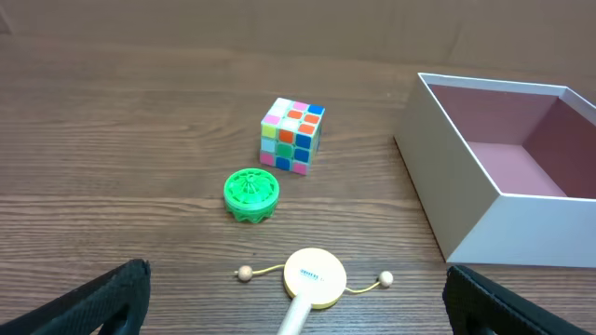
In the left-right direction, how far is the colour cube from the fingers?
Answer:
0.6 cm left.
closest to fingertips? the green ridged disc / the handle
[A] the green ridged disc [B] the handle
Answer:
B
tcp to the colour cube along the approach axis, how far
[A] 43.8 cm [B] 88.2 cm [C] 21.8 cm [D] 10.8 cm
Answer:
C
